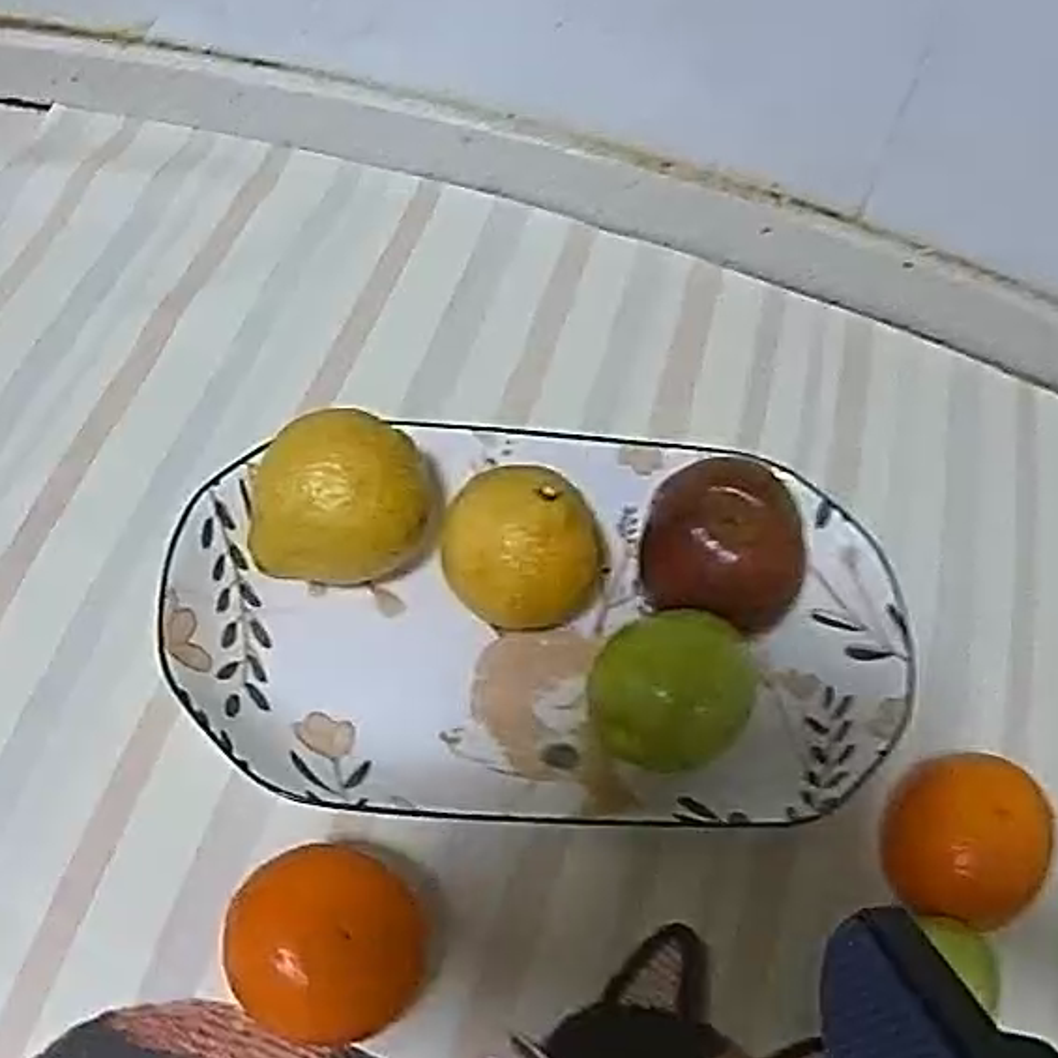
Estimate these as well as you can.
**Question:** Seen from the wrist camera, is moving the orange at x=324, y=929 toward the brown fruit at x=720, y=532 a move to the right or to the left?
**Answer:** right

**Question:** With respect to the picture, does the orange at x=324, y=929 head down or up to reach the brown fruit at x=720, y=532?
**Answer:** up

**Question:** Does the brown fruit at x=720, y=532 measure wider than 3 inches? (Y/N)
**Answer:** N

